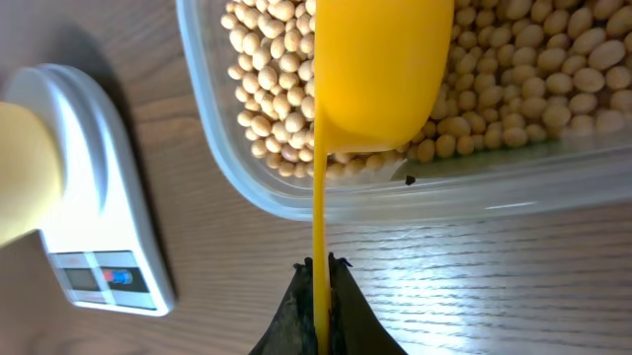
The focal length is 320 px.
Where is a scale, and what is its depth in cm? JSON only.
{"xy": [97, 231], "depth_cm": 26.5}
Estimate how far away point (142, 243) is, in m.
0.247
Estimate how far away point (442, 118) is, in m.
0.109
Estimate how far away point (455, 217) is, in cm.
8.7
